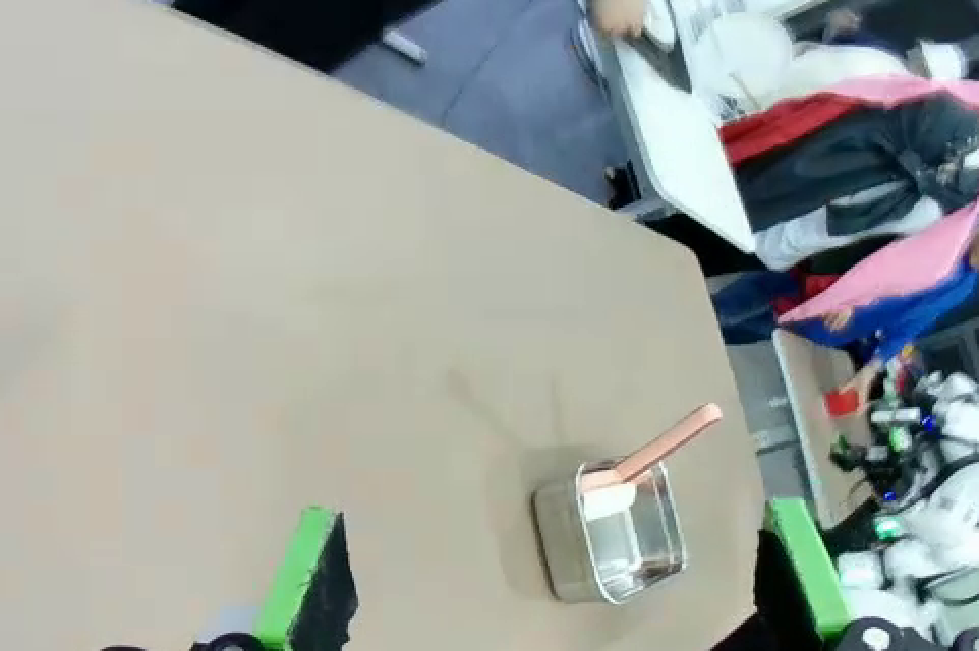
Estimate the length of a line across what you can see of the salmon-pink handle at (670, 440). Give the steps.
True size ≈ 10.9 cm
Opposite edges: (618, 475), (719, 408)
Apparent size = √((719 - 618)² + (475 - 408)²) = 121 px
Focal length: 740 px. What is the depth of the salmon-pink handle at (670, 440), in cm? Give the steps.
Depth = focal length × true size / apparent size = 740 × 10.9 / 121 = 66.7 cm
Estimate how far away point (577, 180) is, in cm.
298.7
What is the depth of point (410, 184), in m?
0.64
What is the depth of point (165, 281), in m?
0.40
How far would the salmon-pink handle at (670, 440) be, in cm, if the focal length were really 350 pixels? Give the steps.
Depth = focal length × true size / apparent size = 350 × 10.9 / 121 = 31.5 cm
